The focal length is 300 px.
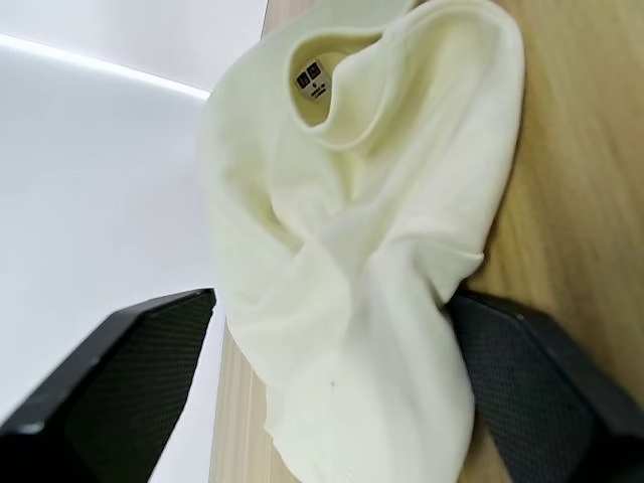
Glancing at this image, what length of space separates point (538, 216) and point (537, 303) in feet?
0.081

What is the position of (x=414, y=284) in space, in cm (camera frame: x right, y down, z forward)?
(2.4, 0.6, 8.4)

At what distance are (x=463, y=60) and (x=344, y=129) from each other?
0.042 m

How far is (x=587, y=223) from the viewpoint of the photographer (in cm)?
7.3

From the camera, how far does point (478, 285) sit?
89 millimetres

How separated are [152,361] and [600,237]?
106mm

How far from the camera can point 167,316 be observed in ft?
0.242

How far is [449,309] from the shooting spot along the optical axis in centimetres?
8.8

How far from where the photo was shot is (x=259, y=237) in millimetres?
159

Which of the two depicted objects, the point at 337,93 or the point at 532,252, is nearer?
the point at 532,252

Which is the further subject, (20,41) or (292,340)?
(20,41)

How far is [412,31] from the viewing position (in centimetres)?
9.2

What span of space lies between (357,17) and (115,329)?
14.5 centimetres

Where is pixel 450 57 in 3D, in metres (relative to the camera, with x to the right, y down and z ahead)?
(0.036, -0.061, 0.091)

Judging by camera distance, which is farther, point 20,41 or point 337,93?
point 20,41

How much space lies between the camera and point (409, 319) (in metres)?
0.083

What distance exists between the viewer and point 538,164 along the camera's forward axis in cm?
8.4

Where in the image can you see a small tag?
(311, 77)
